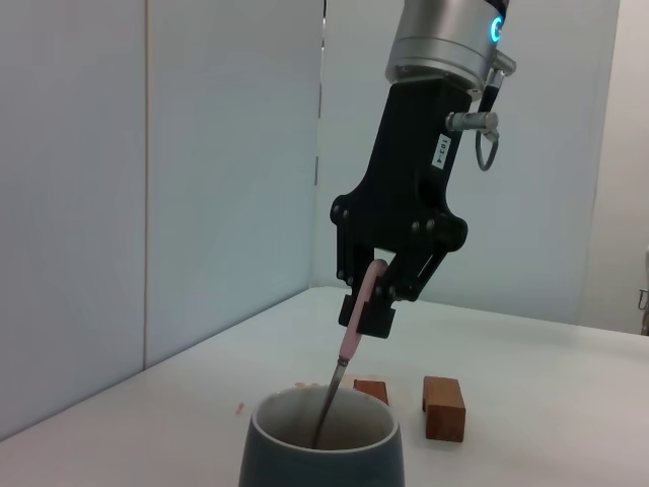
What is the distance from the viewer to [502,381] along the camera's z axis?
2.069 feet

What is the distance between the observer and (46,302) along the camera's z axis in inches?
19.51

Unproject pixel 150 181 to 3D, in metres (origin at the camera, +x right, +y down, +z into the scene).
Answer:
(-0.162, -0.063, 0.599)

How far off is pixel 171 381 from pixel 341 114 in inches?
20.67

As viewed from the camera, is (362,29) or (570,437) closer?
(570,437)

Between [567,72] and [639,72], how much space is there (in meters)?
1.696

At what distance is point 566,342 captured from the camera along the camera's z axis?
0.769 metres

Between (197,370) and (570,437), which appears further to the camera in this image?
(197,370)

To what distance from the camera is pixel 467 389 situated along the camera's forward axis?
0.609 m

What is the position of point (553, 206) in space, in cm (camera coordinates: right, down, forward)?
(33.5, -5.6, 88.4)

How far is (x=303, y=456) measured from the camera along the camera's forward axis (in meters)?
0.295

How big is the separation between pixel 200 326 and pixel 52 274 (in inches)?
9.32

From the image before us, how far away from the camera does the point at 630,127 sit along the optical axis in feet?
7.571

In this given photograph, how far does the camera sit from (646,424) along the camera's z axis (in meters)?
0.546

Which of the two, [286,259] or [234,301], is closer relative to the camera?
[234,301]

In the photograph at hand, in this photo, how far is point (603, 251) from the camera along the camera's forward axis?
2.393 m

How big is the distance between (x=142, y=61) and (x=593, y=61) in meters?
0.604
